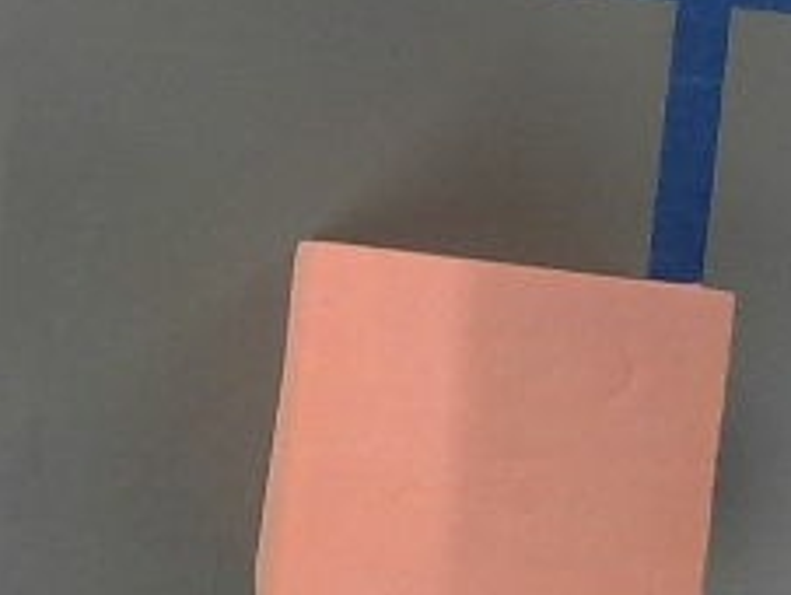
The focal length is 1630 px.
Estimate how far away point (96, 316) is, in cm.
28.0
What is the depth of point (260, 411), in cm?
28.2
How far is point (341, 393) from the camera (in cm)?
22.5
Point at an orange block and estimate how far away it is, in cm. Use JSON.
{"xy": [491, 453], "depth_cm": 22.6}
